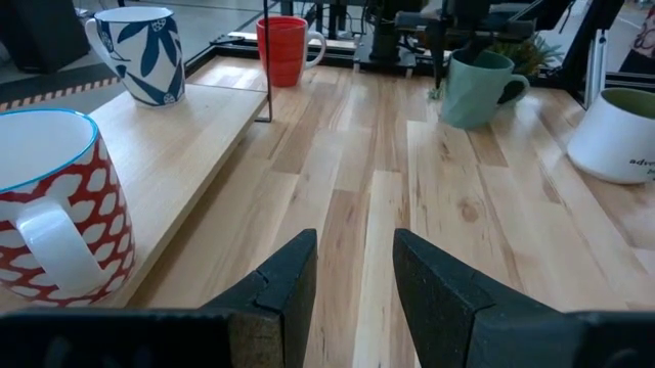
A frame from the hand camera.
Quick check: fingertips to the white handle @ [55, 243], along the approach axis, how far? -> 2.9 cm.
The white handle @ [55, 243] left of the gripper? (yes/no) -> Yes.
